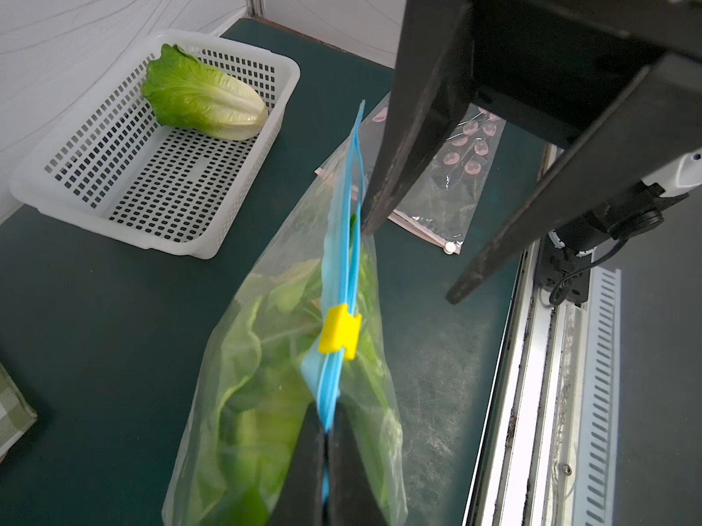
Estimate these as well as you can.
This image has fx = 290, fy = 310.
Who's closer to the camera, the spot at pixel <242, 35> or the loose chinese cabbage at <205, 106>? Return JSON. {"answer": "loose chinese cabbage at <205, 106>"}
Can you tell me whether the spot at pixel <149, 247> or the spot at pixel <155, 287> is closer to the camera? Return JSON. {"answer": "spot at pixel <149, 247>"}
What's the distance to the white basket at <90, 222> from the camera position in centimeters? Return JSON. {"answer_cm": 30.2}
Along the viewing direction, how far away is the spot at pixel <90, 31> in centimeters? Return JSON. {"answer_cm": 41.8}
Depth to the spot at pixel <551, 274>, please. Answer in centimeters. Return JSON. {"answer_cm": 46.5}
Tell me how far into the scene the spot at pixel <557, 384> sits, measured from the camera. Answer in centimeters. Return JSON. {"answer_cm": 40.7}
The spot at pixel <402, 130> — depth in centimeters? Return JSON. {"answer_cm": 10.3}
